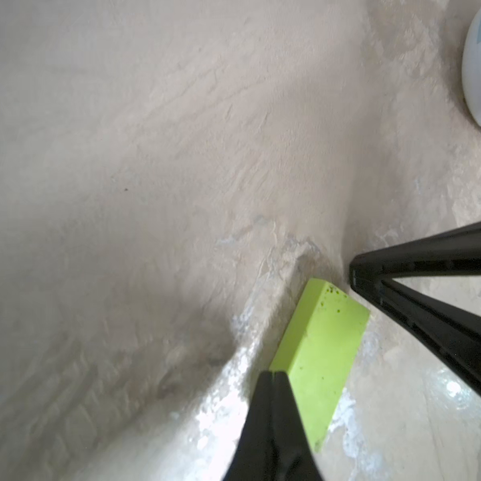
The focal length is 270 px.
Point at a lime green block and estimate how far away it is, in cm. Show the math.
Pixel: (327, 324)
Opposite edges: (277, 350), (347, 376)
Apparent span = √((347 − 277)² + (376 − 350)²) = 75 px
True span ≈ 3.1 cm
Depth = focal length × true span ÷ apparent span = 270 × 3.1 ÷ 75 = 11.2 cm
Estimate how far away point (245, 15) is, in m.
0.13
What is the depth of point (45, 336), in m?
0.09
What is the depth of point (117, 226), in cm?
9.7
